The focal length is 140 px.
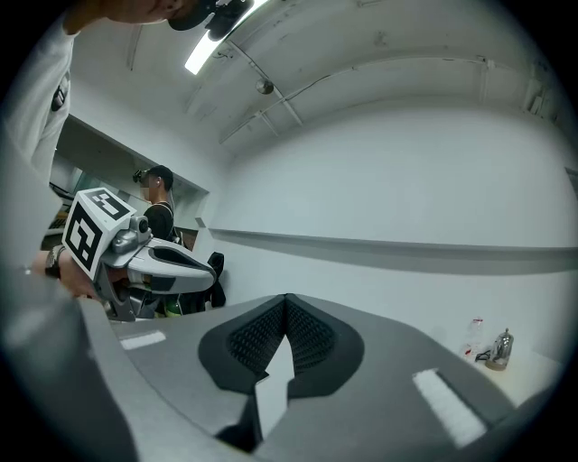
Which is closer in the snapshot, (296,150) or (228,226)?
(296,150)

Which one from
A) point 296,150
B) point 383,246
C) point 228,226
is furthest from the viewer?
point 228,226

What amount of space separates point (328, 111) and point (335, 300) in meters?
2.026

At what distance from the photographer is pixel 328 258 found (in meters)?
1.029

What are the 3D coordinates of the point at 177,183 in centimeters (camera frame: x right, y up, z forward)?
(-397.7, 160.8, 391.5)

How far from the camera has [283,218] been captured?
1.216 metres

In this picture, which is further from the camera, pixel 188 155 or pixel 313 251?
pixel 188 155

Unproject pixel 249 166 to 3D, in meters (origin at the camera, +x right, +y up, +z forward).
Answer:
(-0.606, 0.961, 1.946)

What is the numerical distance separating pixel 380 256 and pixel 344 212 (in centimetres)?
40.0

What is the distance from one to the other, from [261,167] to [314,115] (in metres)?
0.983

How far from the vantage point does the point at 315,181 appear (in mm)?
1140

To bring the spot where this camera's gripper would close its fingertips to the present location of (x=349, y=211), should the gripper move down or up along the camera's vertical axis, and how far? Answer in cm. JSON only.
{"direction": "up", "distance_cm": 17.2}

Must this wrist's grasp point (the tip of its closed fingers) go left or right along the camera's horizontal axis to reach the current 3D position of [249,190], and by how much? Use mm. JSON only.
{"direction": "left", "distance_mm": 502}

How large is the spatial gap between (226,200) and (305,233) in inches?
61.04

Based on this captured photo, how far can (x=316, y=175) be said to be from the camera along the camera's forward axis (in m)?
1.156

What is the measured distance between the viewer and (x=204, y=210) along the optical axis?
2.059 metres

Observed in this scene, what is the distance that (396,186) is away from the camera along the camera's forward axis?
0.753 m

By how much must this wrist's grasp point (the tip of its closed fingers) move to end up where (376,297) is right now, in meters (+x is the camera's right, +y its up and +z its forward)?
(0.583, -0.402, 0.644)

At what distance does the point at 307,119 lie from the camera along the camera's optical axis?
4.950 feet

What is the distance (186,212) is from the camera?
11.394 feet

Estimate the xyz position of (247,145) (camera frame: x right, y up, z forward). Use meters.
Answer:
(-0.753, 1.492, 2.162)

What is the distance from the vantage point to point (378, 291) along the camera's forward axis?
0.753m

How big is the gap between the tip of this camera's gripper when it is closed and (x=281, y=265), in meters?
1.182

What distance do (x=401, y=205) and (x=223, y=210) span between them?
2.120 m

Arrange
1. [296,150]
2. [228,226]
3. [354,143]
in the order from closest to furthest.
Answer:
[354,143] < [296,150] < [228,226]

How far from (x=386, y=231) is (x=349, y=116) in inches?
51.93

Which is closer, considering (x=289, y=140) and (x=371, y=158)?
(x=371, y=158)
